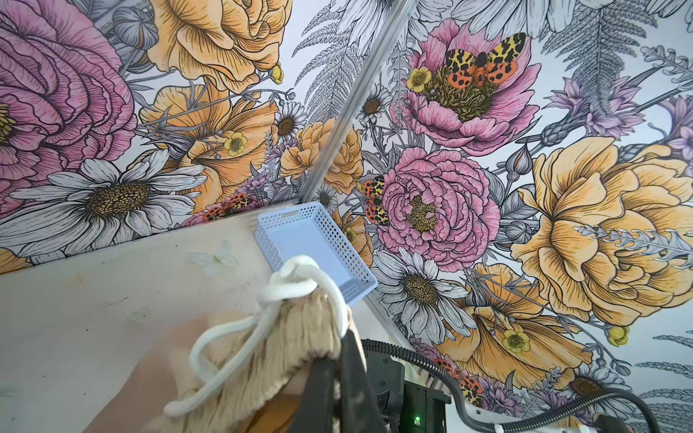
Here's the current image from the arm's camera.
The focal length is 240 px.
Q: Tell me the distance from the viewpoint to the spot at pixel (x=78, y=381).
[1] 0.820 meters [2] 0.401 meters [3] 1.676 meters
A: [2]
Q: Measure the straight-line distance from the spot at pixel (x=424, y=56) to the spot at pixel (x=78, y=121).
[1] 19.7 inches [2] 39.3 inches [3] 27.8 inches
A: [3]
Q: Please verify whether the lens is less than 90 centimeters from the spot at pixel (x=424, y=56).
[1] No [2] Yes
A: [2]
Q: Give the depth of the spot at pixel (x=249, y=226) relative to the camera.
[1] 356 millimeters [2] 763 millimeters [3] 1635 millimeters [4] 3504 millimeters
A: [2]
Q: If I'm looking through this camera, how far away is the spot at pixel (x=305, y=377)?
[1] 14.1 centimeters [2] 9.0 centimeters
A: [2]
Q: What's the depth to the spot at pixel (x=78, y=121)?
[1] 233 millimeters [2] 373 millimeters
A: [2]
